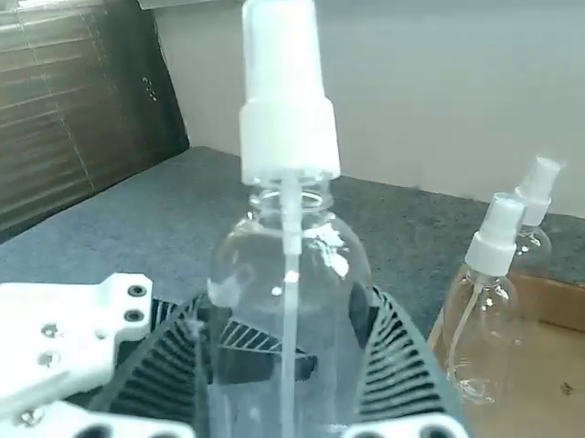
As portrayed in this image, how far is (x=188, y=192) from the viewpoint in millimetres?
593

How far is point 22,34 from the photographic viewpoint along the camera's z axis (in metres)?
0.571

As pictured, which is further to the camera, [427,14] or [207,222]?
[207,222]

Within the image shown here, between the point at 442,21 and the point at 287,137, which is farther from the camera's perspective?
the point at 442,21

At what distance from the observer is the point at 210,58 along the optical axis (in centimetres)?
66.6

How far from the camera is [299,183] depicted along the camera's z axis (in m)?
0.118

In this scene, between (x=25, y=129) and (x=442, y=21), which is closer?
(x=442, y=21)

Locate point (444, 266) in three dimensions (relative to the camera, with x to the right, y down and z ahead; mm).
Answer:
(130, 44, 381)

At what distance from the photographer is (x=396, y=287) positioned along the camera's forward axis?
36.8cm

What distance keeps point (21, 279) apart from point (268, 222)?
476mm

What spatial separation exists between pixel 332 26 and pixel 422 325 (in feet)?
1.204

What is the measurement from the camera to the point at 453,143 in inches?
18.73

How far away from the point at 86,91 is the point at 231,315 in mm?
664

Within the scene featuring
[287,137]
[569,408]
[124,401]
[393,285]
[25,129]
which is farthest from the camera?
[25,129]

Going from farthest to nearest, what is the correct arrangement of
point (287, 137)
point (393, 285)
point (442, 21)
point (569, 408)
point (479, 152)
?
1. point (479, 152)
2. point (442, 21)
3. point (393, 285)
4. point (569, 408)
5. point (287, 137)

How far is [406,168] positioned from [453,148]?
0.227 feet

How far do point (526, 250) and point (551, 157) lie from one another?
18.5 cm

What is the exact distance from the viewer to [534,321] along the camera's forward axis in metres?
0.316

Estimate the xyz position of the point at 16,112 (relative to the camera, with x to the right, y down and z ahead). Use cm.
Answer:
(-41.2, -15.4, 59.3)

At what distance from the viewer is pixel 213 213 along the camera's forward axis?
533 mm

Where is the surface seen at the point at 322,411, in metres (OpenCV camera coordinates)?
(0.005, 0.056, 0.119)

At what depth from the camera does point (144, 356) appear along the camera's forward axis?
0.103m

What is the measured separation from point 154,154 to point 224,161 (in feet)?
0.555
